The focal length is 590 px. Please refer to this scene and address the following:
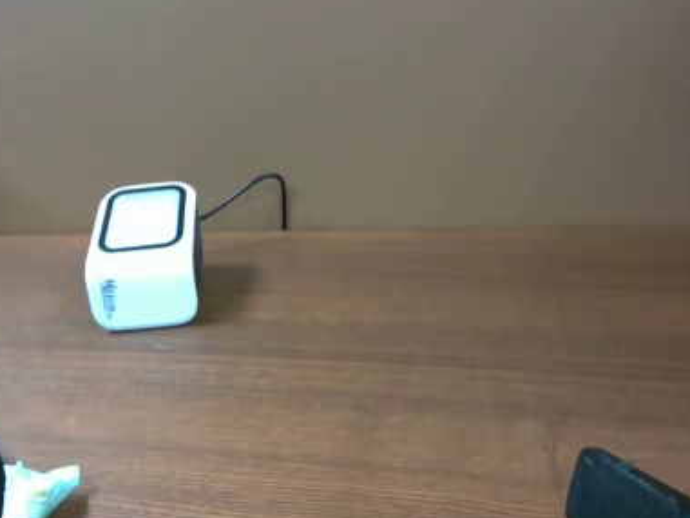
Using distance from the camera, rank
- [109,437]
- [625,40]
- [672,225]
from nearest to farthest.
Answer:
[109,437] → [625,40] → [672,225]

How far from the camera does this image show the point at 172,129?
1.966 feet

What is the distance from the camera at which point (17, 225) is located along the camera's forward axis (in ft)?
2.203

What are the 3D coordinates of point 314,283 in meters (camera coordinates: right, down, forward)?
(-0.029, 0.022, 0.533)

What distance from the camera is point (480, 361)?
0.422 metres

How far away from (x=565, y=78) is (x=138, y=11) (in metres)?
0.403

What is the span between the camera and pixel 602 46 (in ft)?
1.748

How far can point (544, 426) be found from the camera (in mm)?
362

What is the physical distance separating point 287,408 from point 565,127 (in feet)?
1.236

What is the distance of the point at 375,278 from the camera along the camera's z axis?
1.766 feet

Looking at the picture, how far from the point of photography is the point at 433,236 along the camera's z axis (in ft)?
1.993

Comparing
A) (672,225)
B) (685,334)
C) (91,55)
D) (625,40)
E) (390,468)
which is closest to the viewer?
(390,468)

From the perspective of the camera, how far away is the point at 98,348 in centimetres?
45.3

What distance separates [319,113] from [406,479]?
0.369 m

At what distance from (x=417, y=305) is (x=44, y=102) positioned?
1.457 feet

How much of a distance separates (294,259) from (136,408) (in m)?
0.233

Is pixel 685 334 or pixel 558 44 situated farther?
pixel 558 44

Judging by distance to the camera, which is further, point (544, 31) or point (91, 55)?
point (91, 55)

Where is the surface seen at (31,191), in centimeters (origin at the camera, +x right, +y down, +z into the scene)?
(-36.4, -7.9, 64.8)

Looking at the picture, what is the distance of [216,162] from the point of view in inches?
24.08

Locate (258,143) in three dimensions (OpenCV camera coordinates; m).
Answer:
(-0.091, -0.118, 0.600)

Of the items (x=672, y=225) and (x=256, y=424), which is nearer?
(x=256, y=424)

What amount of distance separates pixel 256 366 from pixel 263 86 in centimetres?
28.9
